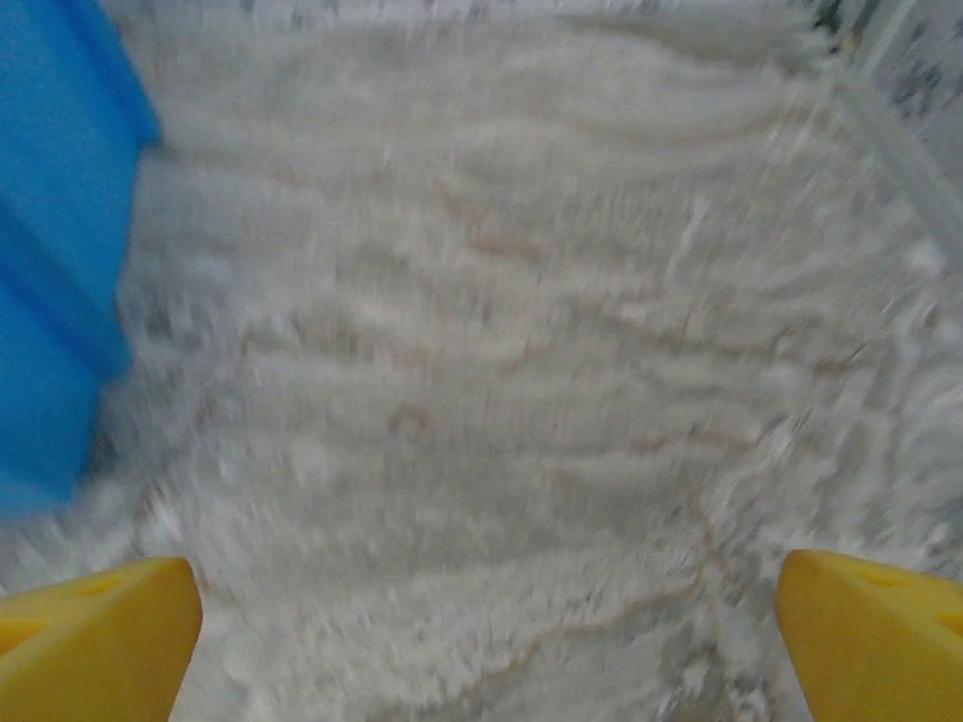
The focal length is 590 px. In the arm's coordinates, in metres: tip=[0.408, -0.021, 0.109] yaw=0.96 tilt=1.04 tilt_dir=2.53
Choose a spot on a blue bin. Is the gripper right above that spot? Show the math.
Blue bin: pixel (78, 119)
Going straight down, the gripper lands at: (489, 665)
Gap right in the image: about -0.158 m
Gap up in the image: about 0.185 m
Image right, in the arm's axes = (cos(yaw), sin(yaw)) = (cos(0.96), sin(0.96)) = (0.574, 0.819)
Image up, in the arm's axes = (-sin(yaw), cos(yaw)) = (-0.819, 0.574)
Move = gap right * image right + gap up * image up = -0.158 * (0.574, 0.819) + 0.185 * (-0.819, 0.574) = (-0.242, -0.023) m
New position = tip + move = (0.408, -0.021) + (-0.242, -0.023) = (0.166, -0.044) m
Distance to move = sqrt((-0.242)^2 + (-0.023)^2) = 0.243 m
Lined up (within 0.02 m)? 0.243 >= 0.02, so no
